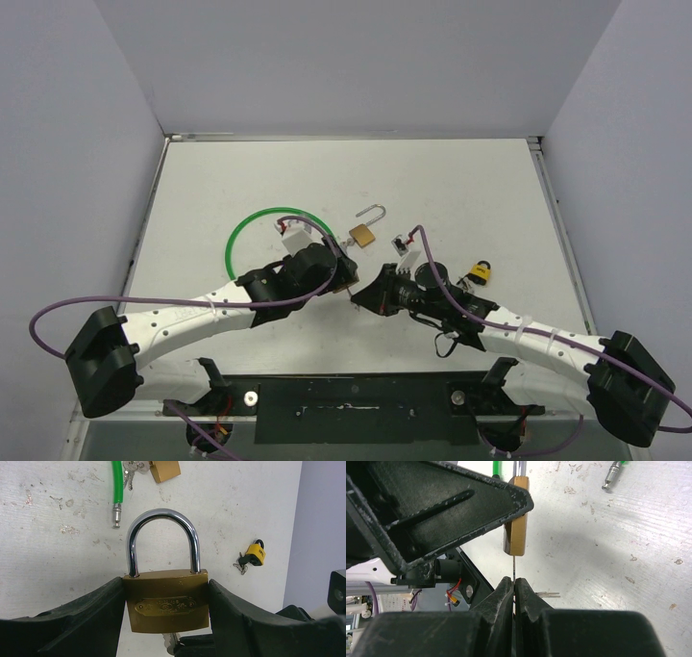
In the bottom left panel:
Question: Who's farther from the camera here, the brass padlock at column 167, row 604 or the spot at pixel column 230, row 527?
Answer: the spot at pixel column 230, row 527

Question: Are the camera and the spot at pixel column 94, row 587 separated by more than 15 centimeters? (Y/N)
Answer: Y

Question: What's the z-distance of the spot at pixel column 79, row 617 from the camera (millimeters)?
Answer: 72 millimeters

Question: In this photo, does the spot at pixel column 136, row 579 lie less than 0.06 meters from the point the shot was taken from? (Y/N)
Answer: N

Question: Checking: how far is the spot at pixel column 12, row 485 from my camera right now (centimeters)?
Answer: 18.2 centimeters

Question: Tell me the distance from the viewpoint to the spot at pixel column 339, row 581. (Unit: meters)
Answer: 0.145 meters

